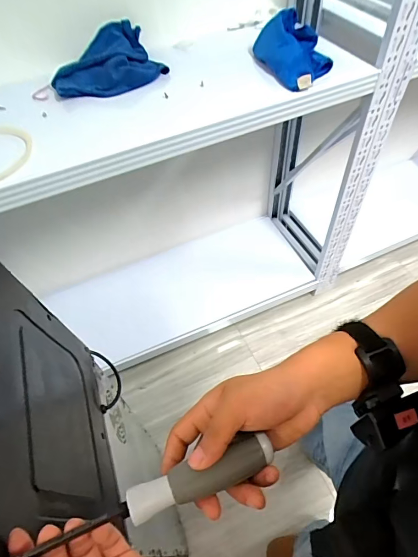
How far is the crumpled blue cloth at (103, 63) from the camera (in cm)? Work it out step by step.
Opposite edges: (53, 90), (140, 29)
Physical size ≈ 24.6 cm
Apparent size = sqrt((140 - 53)^2 + (90 - 29)^2) = 106 px
Focal length ≈ 370 px
Depth = focal length * physical size / apparent size = 370 * 24.6 / 106 = 85.9 cm
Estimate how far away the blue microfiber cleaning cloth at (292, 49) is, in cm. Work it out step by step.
Opposite edges: (269, 20), (321, 77)
Physical size ≈ 17.3 cm
Apparent size = sqrt((321 - 269)^2 + (77 - 20)^2) = 77 px
Depth = focal length * physical size / apparent size = 370 * 17.3 / 77 = 83.1 cm
